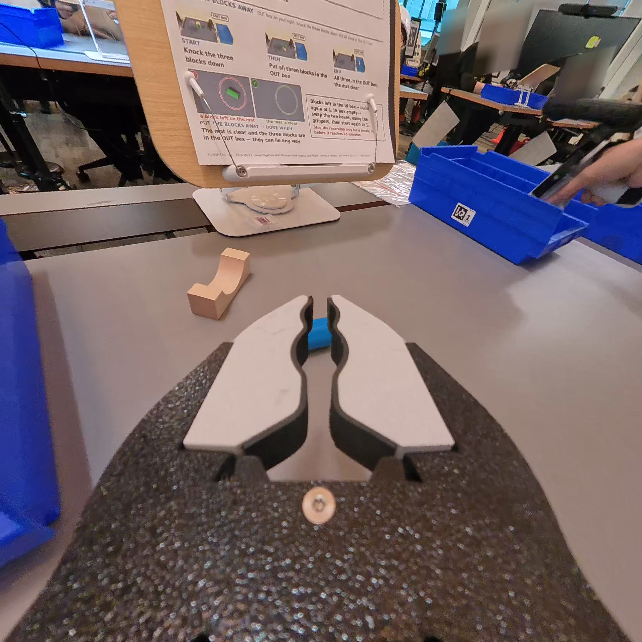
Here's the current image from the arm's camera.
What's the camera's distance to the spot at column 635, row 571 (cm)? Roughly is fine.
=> Approx. 19 cm
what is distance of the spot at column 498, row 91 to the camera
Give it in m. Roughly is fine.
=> Approx. 2.57 m
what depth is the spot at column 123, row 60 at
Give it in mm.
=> Approx. 1102 mm
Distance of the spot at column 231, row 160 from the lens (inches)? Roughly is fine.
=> Approx. 12 in
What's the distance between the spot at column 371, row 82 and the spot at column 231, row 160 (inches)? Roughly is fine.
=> Approx. 9 in
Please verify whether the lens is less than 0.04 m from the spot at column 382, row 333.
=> Nope
